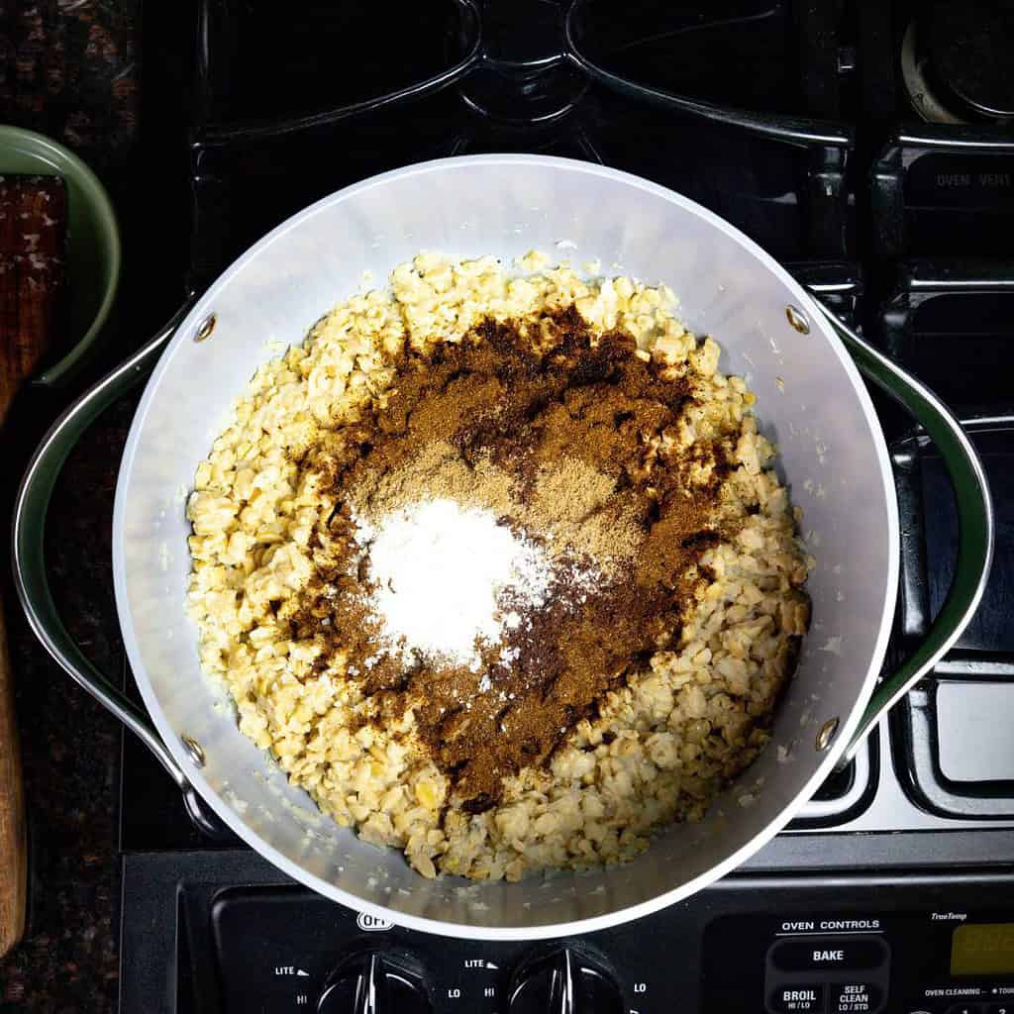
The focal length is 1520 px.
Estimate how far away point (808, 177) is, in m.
0.573
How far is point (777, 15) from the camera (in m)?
0.594
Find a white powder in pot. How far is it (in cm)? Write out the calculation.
Pixel: (448, 578)
Edge pixels: (370, 567), (547, 588)
Size in pixels = sqrt((547 - 370)^2 + (588 - 567)^2) = 178 px
Physical size: about 6.5 cm
Distance = focal length * physical size / size in pixels = 1520 * 6.5 / 178 = 55.5 cm
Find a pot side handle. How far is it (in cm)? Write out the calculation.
Pixel: (37, 562)
Edge pixels: (77, 400), (195, 818)
Size in pixels = sqrt((195 - 77)^2 + (818 - 400)^2) = 434 px
Physical size: about 14.7 cm
Distance = focal length * physical size / size in pixels = 1520 * 14.7 / 434 = 51.5 cm
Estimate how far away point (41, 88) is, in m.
0.648
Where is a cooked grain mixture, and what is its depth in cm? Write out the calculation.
Pixel: (568, 568)
Edge pixels: (321, 321), (680, 817)
Size in pixels = sqrt((680 - 321)^2 + (817 - 321)^2) = 612 px
Physical size: about 22.5 cm
Distance = focal length * physical size / size in pixels = 1520 * 22.5 / 612 = 55.9 cm
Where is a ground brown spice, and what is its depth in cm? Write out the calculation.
Pixel: (542, 487)
Edge pixels: (436, 762), (594, 337)
Size in pixels = sqrt((594 - 436)^2 + (762 - 337)^2) = 453 px
Physical size: about 16.7 cm
Distance = focal length * physical size / size in pixels = 1520 * 16.7 / 453 = 56.0 cm
